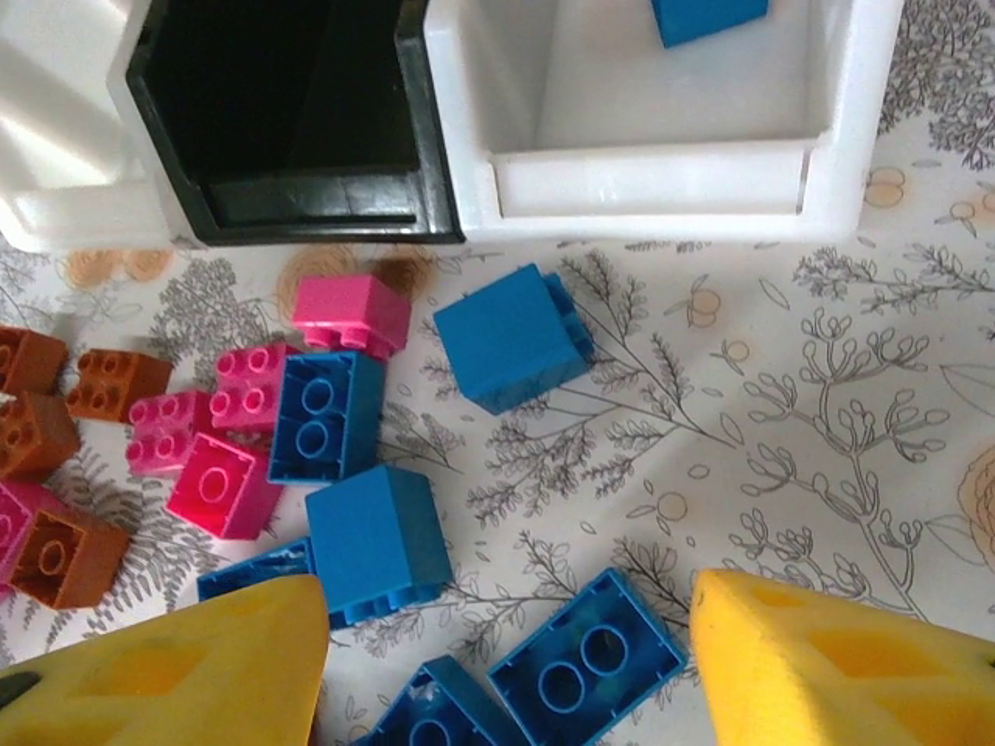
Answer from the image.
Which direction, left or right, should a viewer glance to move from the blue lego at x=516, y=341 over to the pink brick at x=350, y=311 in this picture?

Left

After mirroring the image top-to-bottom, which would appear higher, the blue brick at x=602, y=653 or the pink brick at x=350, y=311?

The blue brick

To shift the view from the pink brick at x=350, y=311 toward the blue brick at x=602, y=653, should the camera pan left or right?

Right

